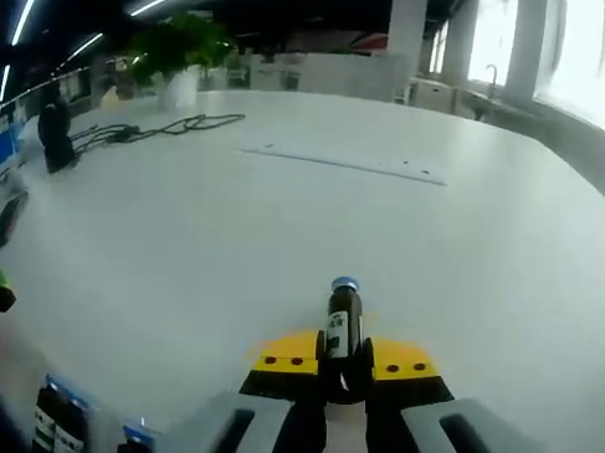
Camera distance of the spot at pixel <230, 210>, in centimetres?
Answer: About 24.4 cm
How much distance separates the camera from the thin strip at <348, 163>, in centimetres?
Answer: About 33.2 cm
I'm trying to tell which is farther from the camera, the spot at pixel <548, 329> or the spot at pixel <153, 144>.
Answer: The spot at pixel <153, 144>
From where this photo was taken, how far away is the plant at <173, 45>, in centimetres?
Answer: About 54.4 cm
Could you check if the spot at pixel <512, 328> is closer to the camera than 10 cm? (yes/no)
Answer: No
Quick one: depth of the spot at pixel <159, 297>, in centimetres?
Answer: About 15.9 cm
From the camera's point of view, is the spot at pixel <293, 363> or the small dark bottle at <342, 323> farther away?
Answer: The small dark bottle at <342, 323>
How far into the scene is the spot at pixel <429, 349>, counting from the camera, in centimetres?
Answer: About 12.5 cm
